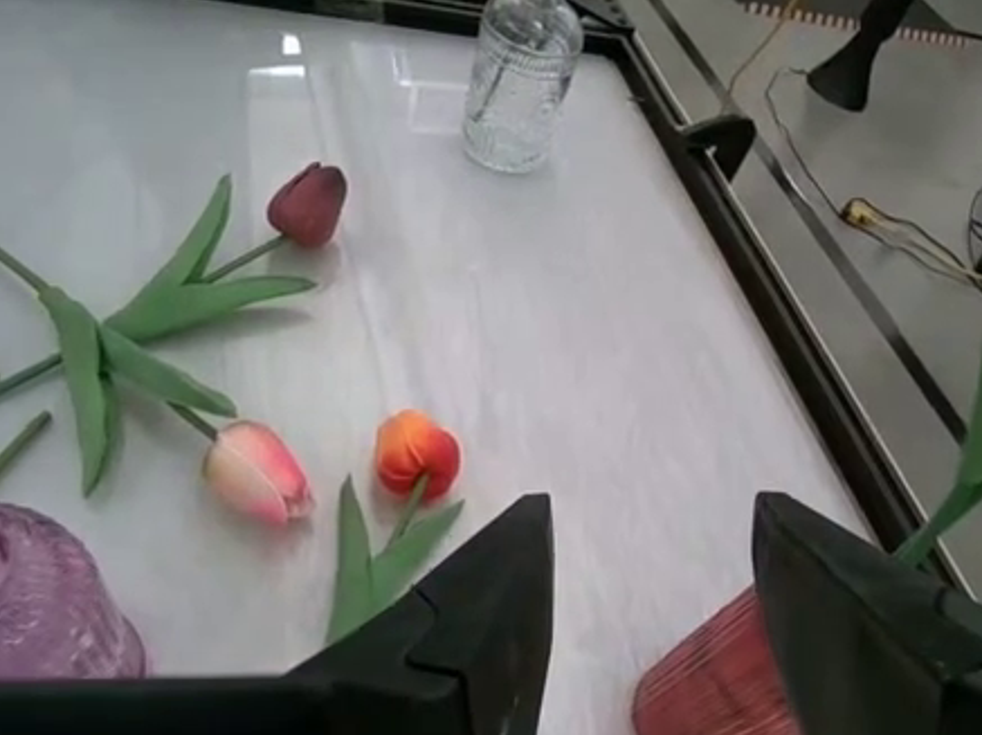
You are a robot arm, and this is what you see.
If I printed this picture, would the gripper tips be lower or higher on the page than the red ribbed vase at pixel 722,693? higher
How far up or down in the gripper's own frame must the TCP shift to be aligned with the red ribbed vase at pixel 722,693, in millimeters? down: 123
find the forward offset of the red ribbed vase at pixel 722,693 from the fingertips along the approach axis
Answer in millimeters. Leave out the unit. 100
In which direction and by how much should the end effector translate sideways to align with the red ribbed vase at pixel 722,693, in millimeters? right: 36
